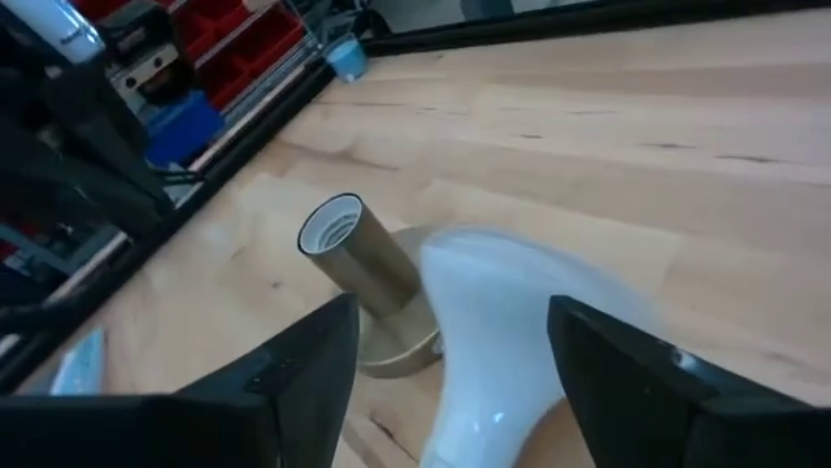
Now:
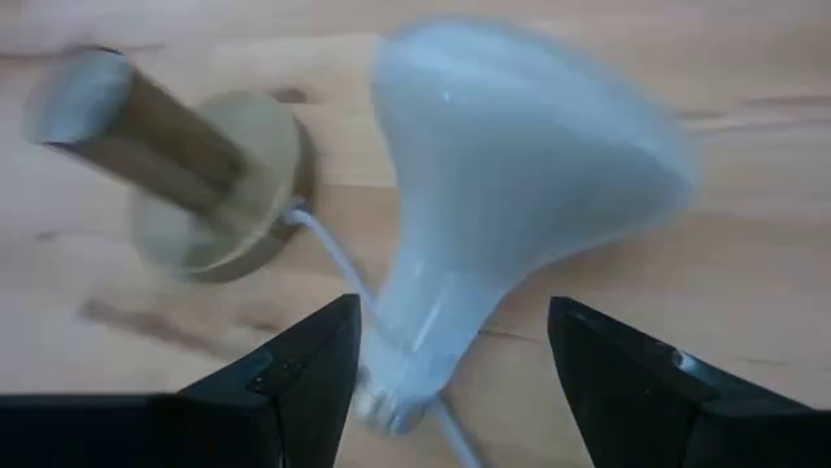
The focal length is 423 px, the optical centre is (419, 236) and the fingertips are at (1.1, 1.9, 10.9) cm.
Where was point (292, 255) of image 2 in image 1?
[424, 379]
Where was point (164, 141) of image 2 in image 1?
[369, 261]
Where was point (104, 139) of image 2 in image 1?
[334, 253]
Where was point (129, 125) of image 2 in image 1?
[350, 245]
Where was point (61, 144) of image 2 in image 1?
[308, 254]
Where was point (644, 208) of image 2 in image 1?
out of view
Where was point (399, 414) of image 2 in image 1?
out of view
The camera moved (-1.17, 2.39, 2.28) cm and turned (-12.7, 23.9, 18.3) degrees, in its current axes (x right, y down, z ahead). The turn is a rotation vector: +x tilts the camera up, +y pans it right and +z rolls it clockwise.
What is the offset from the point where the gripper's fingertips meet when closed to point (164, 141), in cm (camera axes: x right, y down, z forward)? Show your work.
Match in image 1: (369, 261)
Lens distortion: small
Corrected for the turn = (369, 261) rotated by (12.7, -23.9, -18.3) degrees = (166, 212)
Shift in y = 212 - 141 = 71 px
Pixels from centre = 212 - 236 = -24 px
Depth = (focal length * move down - pixels from centre * move ahead) / shift = (423 * 2.39 - (-24) * 2.28) / 71 = (1010.97 - (-54.72)) / 71 = 1065.69 / 71 = 15.0 cm
Right of the camera = (x - centre x) * depth / focal length = (164 - 419) * 15.0 / 423 = -9.0 cm
Down from the camera = (y - centre y) * depth / focal length = (141 - 236) * 15.0 / 423 = -3.4 cm
Offset = (right, down, depth) - fingertips = (-9.0, -3.4, 15.0) - (1.1, 1.9, 10.9) = (-10.1, -5.3, 4.1) cm
If I closed now, would that point be between the fingertips? no
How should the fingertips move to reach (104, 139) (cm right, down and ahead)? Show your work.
Match in image 1: (334, 253)
Lens distortion: small
Corrected for the turn = (334, 253) rotated by (12.7, -23.9, -18.3) degrees = (117, 217)
Shift in y = 217 - 139 = 78 px
Pixels from centre = 217 - 236 = -19 px
Depth = (focal length * move down - pixels from centre * move ahead) / shift = (423 * 2.39 - (-19) * 2.28) / 78 = (1010.97 - (-43.32)) / 78 = 1054.29 / 78 = 13.5 cm
Right of the camera = (x - centre x) * depth / focal length = (104 - 419) * 13.5 / 423 = -10.1 cm
Down from the camera = (y - centre y) * depth / focal length = (139 - 236) * 13.5 / 423 = -3.1 cm
Offset = (right, down, depth) - fingertips = (-10.1, -3.1, 13.5) - (1.1, 1.9, 10.9) = (-11.2, -5.0, 2.6) cm
If I closed now, would that point be between the fingertips? no
